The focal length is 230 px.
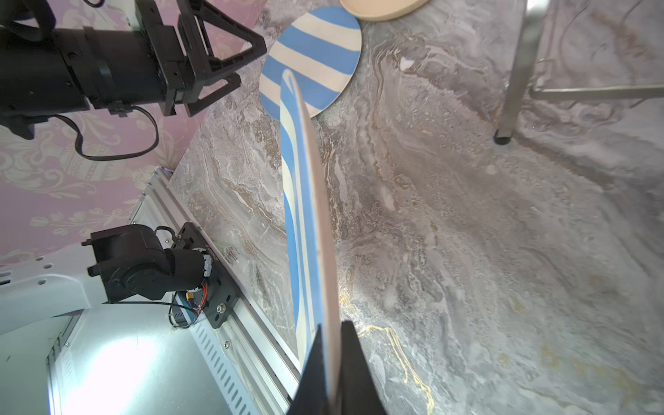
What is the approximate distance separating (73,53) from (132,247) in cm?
21.0

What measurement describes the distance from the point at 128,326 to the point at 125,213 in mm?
248

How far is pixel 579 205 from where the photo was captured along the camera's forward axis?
213 millimetres

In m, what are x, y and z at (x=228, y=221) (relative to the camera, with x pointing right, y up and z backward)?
(-0.188, -0.033, -0.417)

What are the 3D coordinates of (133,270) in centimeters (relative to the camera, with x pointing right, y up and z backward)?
(-25.2, -8.1, -29.3)

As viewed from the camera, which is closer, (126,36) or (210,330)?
(126,36)

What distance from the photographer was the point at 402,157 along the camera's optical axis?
11.71 inches

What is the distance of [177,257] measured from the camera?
36.1cm

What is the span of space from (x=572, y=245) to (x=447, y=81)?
210mm

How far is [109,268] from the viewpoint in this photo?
27.2 centimetres

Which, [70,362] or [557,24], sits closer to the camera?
[557,24]

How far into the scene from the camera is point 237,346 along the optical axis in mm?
349

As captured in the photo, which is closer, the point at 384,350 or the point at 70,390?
the point at 384,350

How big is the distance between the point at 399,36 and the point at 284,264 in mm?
353

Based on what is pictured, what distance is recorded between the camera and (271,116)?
406 millimetres

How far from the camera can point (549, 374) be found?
0.655ft

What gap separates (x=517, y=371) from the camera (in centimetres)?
20.9
